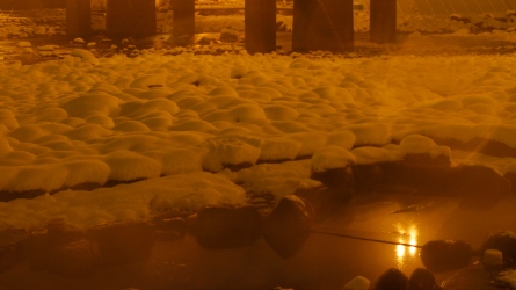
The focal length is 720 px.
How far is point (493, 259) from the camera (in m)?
9.414
